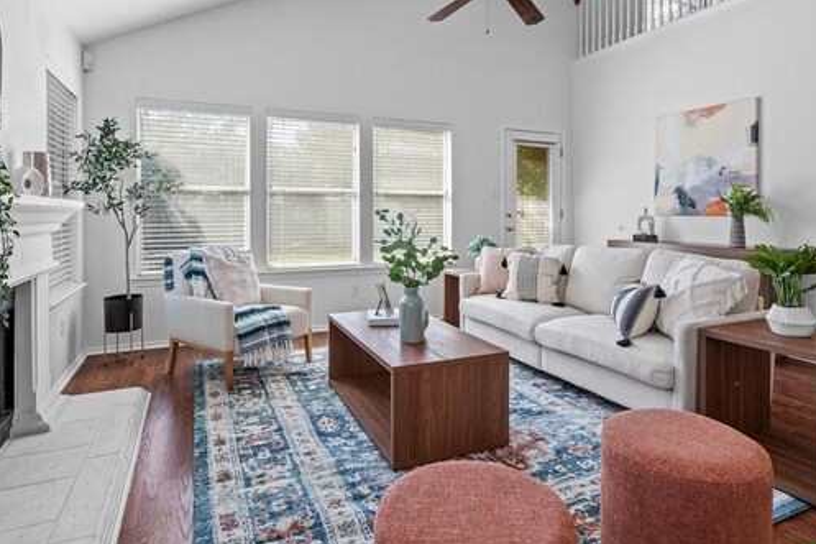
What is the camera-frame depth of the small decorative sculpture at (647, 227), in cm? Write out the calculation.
Edge pixels: (645, 207), (645, 242)
Physical size across the line of sight ≈ 38.3 cm
Size in pixels = 242 - 207 = 35 px
Focal length ≈ 510 px
Depth = focal length × physical size / size in pixels = 510 × 38.3 / 35 = 558.1 cm
